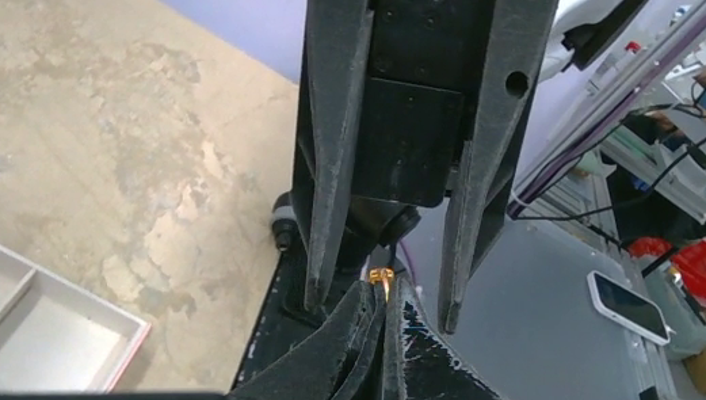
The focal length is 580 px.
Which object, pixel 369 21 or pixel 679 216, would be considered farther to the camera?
pixel 679 216

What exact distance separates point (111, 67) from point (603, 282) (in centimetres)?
72.1

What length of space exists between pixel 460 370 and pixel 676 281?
2.834 metres

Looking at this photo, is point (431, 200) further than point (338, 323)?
Yes

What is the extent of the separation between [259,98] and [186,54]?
9.8cm

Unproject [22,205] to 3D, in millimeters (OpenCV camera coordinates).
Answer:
(-260, 4, 489)

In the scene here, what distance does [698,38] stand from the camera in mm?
658

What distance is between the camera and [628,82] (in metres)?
0.727

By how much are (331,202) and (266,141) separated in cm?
53.3

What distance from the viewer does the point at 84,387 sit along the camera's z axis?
1.368 ft

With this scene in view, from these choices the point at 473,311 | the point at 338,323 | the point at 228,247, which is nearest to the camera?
the point at 338,323

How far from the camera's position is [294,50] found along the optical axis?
0.795 metres

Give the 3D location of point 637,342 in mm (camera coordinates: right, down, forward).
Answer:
(417, 209, 812)

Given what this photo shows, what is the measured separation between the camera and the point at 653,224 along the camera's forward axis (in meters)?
1.385

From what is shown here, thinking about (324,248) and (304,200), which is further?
(304,200)

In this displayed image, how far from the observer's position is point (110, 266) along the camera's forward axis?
0.493m

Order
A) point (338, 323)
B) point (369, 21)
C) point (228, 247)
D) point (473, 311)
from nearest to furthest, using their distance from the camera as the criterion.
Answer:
1. point (338, 323)
2. point (369, 21)
3. point (228, 247)
4. point (473, 311)

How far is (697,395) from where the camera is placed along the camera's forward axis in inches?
96.91

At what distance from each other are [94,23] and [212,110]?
157 mm

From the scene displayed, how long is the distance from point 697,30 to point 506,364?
459mm

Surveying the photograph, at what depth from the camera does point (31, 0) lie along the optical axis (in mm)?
644

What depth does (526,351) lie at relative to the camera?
67.7 centimetres

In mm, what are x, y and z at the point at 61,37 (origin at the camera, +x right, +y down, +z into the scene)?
(-298, -168, 632)
